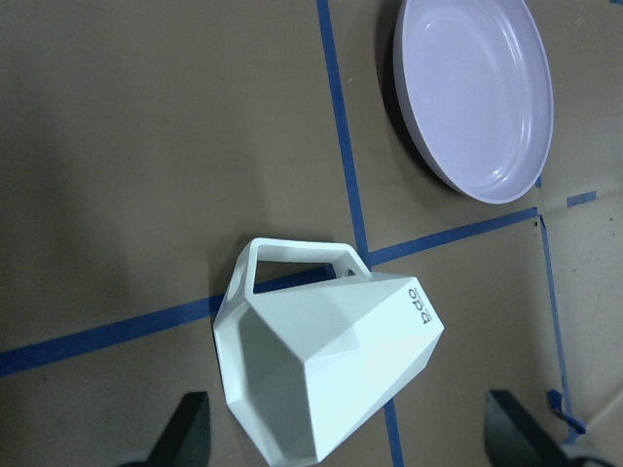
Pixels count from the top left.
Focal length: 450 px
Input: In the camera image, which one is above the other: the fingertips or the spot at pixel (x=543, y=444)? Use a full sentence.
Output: In the camera image, the fingertips are above the spot at pixel (x=543, y=444).
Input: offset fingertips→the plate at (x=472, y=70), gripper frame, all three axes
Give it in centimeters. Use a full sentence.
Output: 12.2 cm to the right, 17.3 cm up and 24.0 cm forward to get there.
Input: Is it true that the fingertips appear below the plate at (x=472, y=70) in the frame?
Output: Yes.
